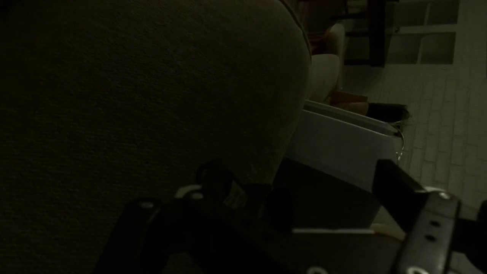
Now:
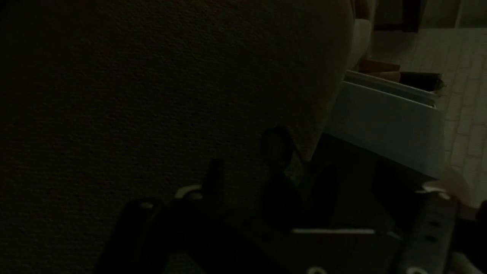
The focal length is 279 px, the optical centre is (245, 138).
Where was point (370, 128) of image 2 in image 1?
[331, 154]
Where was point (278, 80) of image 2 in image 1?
[234, 109]
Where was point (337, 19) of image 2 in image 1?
[291, 56]
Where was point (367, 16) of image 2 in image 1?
[336, 52]
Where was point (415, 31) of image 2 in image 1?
[382, 66]
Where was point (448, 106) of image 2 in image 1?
[415, 135]
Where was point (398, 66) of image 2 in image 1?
[365, 97]
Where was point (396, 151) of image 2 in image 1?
[355, 175]
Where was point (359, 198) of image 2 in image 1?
[324, 222]
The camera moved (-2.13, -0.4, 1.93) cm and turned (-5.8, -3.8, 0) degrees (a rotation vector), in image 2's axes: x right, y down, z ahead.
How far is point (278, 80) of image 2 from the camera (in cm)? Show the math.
Same point in image 1: (234, 109)
Lens distortion: small
Corrected for the turn = (234, 109) rotated by (5.8, 3.8, 0) degrees = (252, 80)
Parallax in x = 252 - 278 = -26 px
Pixels from centre = 252 - 245 = 7 px
Depth = (focal length × move right - pixels from centre × move ahead) / parallax = (279 × (-2.13) - 7 × 1.93) / (-26) = (-594.27 - 13.51) / (-26) = -607.78 / (-26) = 23.4 cm
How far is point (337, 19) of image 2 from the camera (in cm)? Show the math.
Same point in image 1: (291, 56)
Lens distortion: small
Corrected for the turn = (291, 56) rotated by (5.8, 3.8, 0) degrees = (312, 23)
Parallax in x = 312 - 337 = -25 px
Pixels from centre = 312 - 245 = 67 px
Depth = (focal length × move right - pixels from centre × move ahead) / parallax = (279 × (-2.13) - 67 × 1.93) / (-25) = (-594.27 - 129.31) / (-25) = -723.58 / (-25) = 28.9 cm
